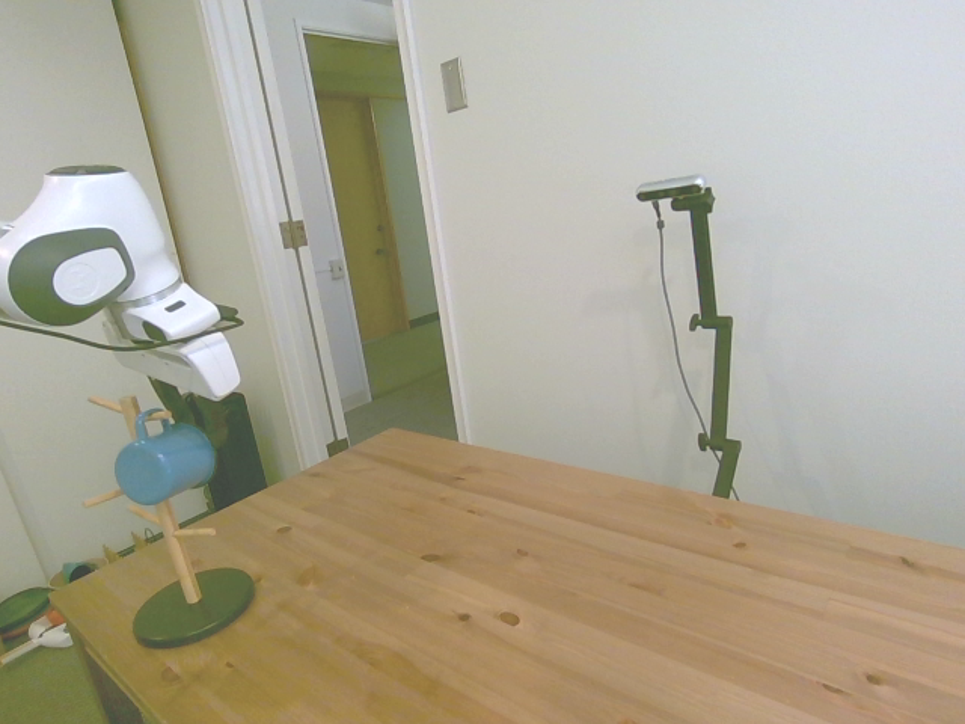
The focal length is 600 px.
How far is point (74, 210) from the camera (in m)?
0.558
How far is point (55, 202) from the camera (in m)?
0.553
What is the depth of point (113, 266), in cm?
57.5
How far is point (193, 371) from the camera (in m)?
0.667
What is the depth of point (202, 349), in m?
0.648
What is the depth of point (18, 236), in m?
0.526
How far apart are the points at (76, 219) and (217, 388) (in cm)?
21.4
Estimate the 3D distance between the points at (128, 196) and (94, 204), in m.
0.035
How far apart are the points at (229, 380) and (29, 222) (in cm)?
23.7
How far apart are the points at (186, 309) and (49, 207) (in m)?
0.151
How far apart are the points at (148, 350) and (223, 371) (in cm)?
10.9
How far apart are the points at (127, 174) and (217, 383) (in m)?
0.232
